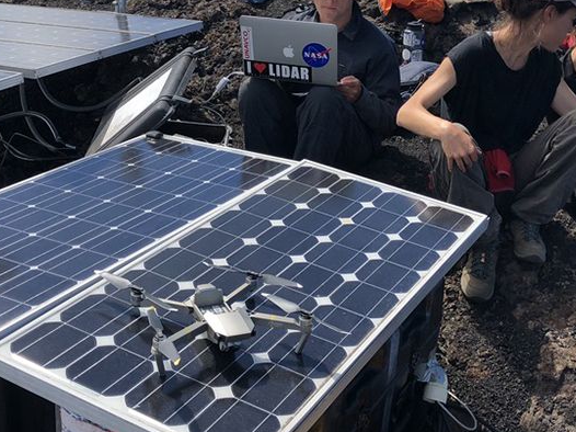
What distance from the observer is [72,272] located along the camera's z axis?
2.57m

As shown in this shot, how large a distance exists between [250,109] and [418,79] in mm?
1594

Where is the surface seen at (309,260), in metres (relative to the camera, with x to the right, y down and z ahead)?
(0.08, 0.15, 2.67)

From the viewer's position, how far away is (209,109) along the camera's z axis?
5794 mm

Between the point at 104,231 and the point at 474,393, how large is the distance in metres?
1.84

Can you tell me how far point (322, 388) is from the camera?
77.9 inches

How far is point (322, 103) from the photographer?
3973 mm

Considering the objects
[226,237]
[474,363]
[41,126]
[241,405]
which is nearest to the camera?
[241,405]

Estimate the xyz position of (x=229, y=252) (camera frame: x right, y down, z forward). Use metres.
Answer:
(-0.21, 0.13, 2.68)

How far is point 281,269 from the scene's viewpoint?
102 inches

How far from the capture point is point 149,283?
246cm

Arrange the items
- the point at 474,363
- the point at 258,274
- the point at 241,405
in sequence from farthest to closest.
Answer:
the point at 474,363 > the point at 258,274 > the point at 241,405

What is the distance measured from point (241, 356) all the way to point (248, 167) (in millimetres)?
1551

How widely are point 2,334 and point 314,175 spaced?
5.31ft

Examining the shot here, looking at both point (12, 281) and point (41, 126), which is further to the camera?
point (41, 126)

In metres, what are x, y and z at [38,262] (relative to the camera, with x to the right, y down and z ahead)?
(-0.87, 0.16, 2.62)

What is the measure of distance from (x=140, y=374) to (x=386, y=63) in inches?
112

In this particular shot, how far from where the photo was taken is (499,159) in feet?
12.4

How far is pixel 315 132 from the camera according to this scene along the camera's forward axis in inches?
157

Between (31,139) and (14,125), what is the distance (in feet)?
0.79

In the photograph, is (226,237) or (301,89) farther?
(301,89)

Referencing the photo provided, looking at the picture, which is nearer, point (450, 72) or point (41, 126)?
point (450, 72)

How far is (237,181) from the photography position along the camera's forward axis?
3340 mm
